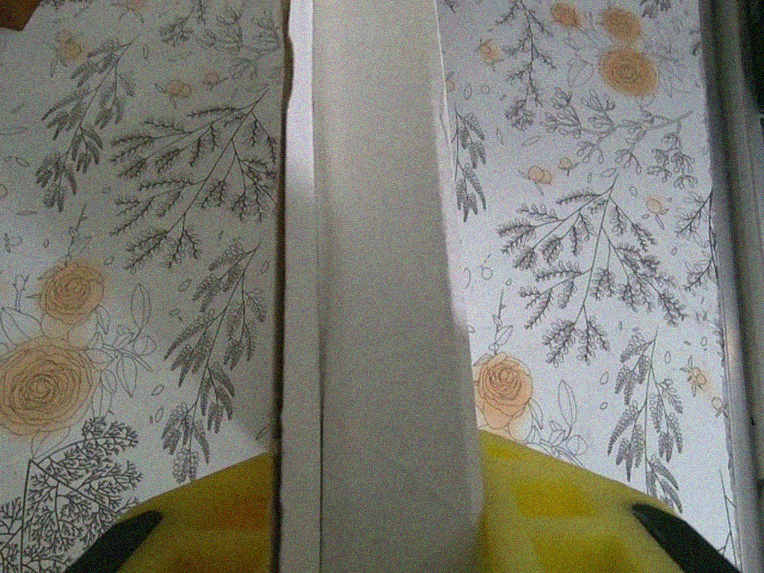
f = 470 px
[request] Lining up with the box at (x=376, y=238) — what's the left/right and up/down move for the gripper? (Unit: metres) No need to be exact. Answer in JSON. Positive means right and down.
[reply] {"right_m": 0.00, "down_m": -0.05}
